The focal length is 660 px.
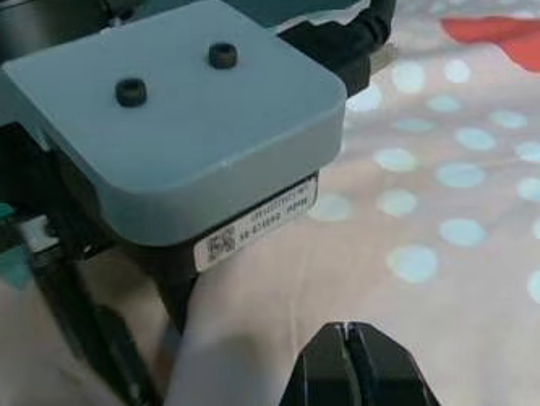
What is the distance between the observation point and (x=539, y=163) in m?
0.23

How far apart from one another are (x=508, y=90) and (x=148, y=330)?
0.17 metres

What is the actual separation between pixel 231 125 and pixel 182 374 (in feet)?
0.27

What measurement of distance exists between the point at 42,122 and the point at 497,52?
0.22 m

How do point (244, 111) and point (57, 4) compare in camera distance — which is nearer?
point (244, 111)

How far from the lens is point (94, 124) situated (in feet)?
0.41

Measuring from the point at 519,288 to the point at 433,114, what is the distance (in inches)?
3.31

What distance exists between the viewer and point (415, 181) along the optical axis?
0.721 ft

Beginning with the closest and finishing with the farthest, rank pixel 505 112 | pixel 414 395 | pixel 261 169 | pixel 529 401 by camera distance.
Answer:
1. pixel 414 395
2. pixel 261 169
3. pixel 529 401
4. pixel 505 112

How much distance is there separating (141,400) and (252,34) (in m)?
0.10

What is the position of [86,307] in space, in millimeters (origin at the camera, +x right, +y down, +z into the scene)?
(-52, 30, 188)

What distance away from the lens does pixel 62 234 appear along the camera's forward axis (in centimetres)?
18.0

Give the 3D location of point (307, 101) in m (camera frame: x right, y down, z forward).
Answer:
(0.007, -0.019, 0.127)

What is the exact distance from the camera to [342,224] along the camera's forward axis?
0.662ft

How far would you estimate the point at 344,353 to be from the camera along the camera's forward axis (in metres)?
0.09

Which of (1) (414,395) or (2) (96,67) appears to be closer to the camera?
(1) (414,395)

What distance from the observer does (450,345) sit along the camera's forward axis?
0.18m

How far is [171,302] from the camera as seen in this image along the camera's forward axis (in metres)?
0.18

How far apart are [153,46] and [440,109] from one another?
143mm

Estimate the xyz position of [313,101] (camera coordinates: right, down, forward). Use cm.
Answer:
(0.8, -1.9, 12.7)

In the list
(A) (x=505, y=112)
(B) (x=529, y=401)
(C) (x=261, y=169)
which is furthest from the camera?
(A) (x=505, y=112)

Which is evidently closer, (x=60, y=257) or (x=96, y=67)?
(x=96, y=67)

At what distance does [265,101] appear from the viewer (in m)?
0.13
